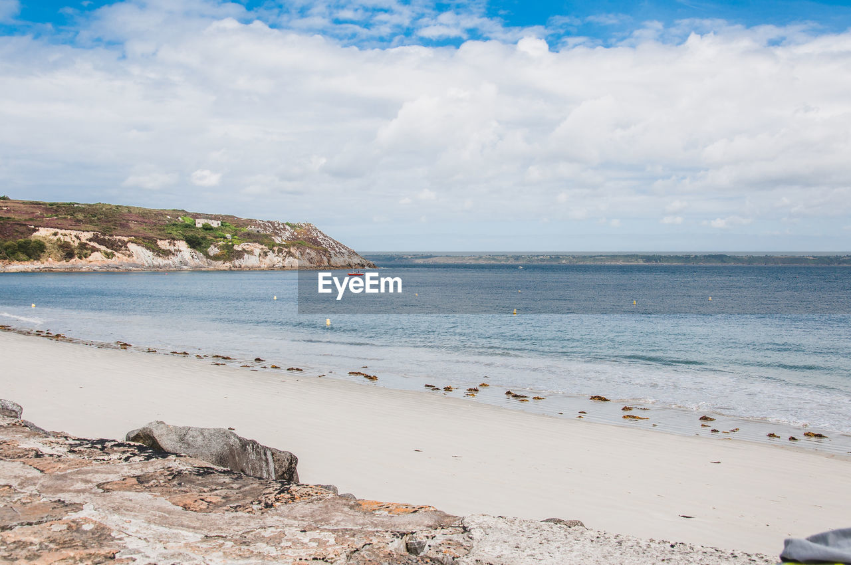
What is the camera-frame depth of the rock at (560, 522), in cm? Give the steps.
Edge pixels: (542, 520), (584, 524)
Actual size across the line of sight: about 35.3 cm
Size in the image = sqrt((584 - 542)^2 + (524 - 520)^2) = 42 px
Focal length: about 530 px
Depth = focal length * actual size / size in the image = 530 * 35.3 / 42 = 445.5 cm
